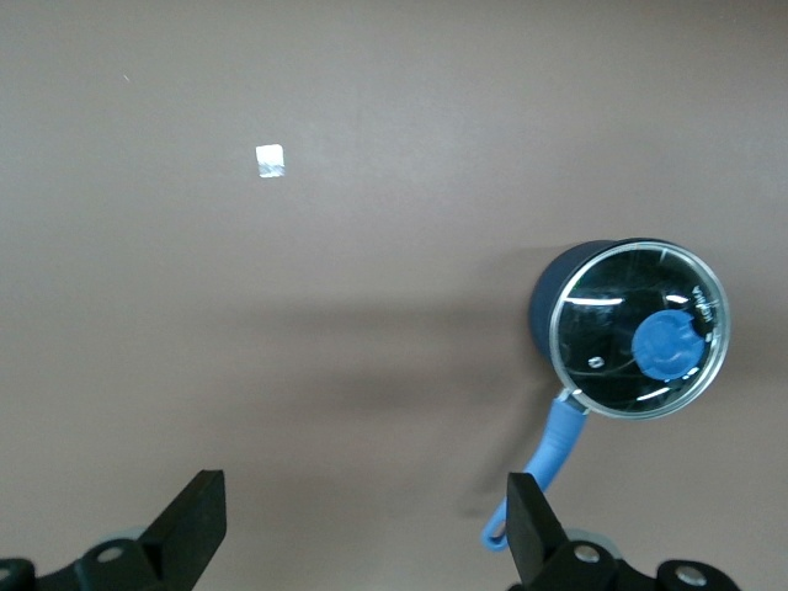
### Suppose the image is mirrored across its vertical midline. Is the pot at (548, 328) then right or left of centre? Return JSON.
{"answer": "left"}

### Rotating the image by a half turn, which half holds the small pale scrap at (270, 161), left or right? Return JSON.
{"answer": "right"}

